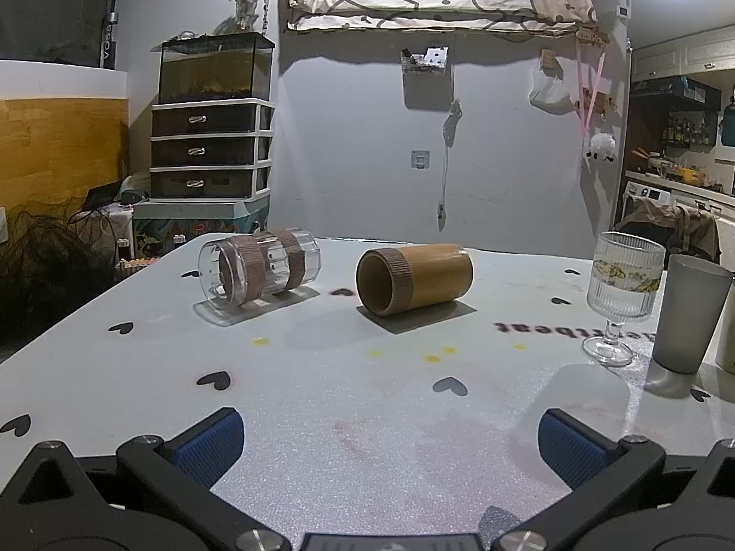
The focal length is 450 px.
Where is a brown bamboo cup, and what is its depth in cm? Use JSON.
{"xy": [413, 278], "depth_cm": 46.4}
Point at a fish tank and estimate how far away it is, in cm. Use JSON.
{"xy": [215, 74], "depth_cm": 106.8}
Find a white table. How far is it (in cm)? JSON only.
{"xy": [333, 398], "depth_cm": 33.6}
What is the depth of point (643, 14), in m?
1.988
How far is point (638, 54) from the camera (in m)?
2.751
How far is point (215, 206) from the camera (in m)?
1.087
